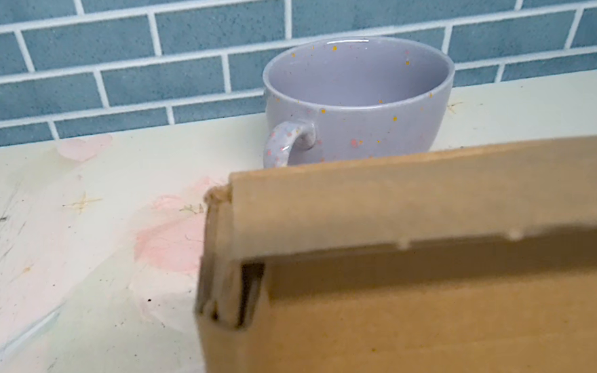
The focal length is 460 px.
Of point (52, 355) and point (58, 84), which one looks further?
point (58, 84)

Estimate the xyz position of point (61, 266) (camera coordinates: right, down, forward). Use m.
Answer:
(-0.160, 0.050, 0.286)

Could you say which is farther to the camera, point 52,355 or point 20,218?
point 20,218

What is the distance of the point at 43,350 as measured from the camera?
0.229m

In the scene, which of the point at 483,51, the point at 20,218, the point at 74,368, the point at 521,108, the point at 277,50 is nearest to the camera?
the point at 74,368

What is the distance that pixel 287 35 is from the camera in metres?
0.473

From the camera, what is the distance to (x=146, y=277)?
10.85 inches

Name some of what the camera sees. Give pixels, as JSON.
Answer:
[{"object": "lilac mug", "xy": [356, 104]}]

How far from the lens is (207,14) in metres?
0.448

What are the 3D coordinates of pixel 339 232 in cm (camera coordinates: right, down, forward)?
(0.6, 0.7, 6.9)

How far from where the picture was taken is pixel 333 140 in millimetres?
281

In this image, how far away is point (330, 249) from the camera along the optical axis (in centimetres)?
6.6

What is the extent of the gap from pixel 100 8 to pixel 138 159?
0.450 ft

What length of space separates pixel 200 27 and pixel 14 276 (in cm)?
27.6

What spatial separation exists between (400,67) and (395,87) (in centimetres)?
1.3

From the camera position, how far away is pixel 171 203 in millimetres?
343

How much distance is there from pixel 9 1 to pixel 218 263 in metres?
0.458

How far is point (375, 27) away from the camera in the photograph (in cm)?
48.6
